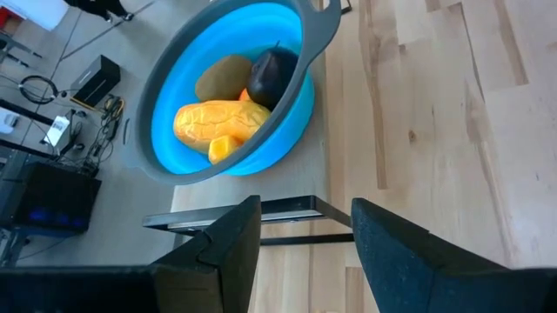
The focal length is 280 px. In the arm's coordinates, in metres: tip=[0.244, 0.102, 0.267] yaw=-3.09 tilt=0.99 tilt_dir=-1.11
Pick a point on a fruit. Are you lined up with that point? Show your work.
Fruit: pixel (228, 103)
Where the gripper would land, going straight down: (419, 281)
Error right in the picture ≈ -0.098 m
Error up in the picture ≈ 0.136 m
Picture right, in the arm's axes = (cos(yaw), sin(yaw)) = (cos(-3.09), sin(-3.09)) = (-0.999, -0.052)
Picture up, in the arm's axes = (-sin(yaw), cos(yaw)) = (0.052, -0.999)
Move = error right × picture right + error up × picture up = -0.098 × (-0.999, -0.052) + 0.136 × (0.052, -0.999) = (0.105, -0.131) m
New position = tip + move = (0.244, 0.102) + (0.105, -0.131) = (0.349, -0.029) m
Length of the move = √(0.105² + (-0.131)²) = 0.168 m
Lined up (within 0.02 m)? 0.168 ≥ 0.02, so no
